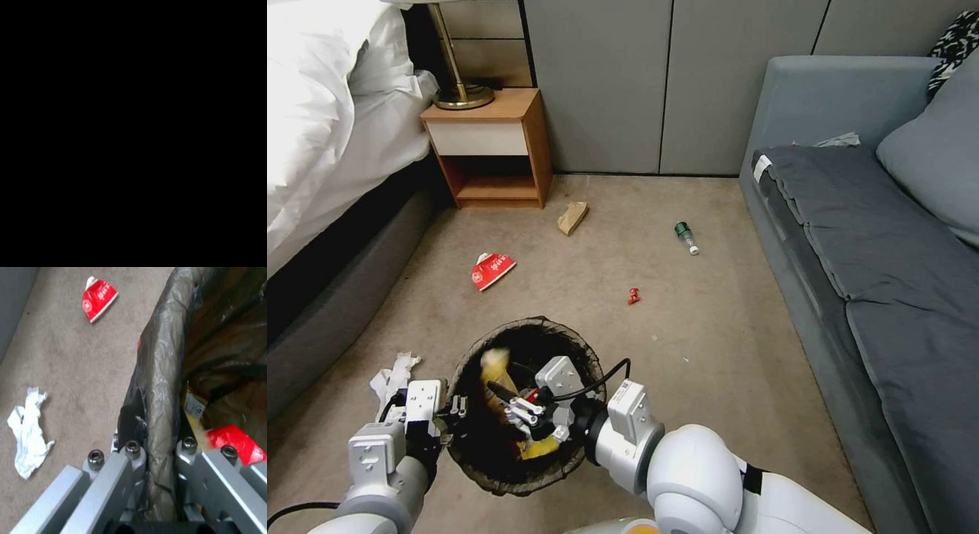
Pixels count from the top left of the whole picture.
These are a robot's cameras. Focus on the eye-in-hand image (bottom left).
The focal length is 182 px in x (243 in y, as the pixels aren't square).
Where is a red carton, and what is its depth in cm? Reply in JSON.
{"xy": [99, 297], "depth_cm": 72.3}
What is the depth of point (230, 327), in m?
0.210
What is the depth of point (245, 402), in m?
0.307
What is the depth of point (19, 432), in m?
0.539
